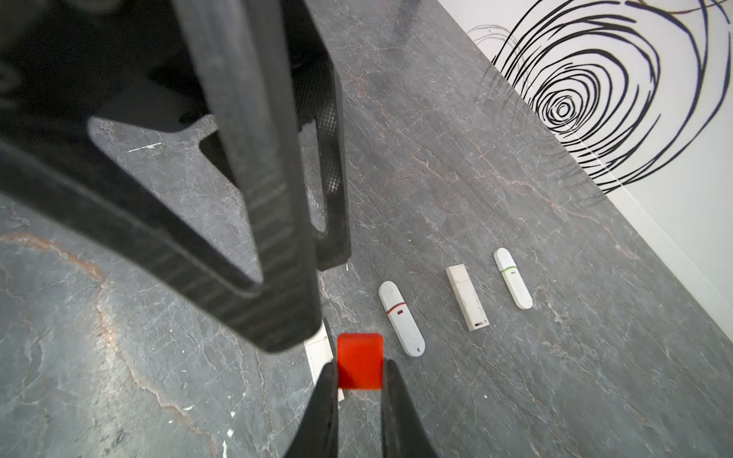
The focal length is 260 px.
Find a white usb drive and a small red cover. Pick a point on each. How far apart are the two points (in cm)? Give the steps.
White usb drive: pixel (507, 266), depth ≈ 26.6 cm
Small red cover: pixel (360, 352), depth ≈ 9.1 cm
Gap in the image plane ≈ 15.4 cm
Depth gap = 26.6 - 9.1 = 17.5 cm
Total distance = sqrt(gap in the image plane^2 + depth gap^2) = sqrt(15.4^2 + 17.5^2) = 23.3 cm
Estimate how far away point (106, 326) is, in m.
0.171
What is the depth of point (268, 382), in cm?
17.9
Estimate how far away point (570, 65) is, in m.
0.415
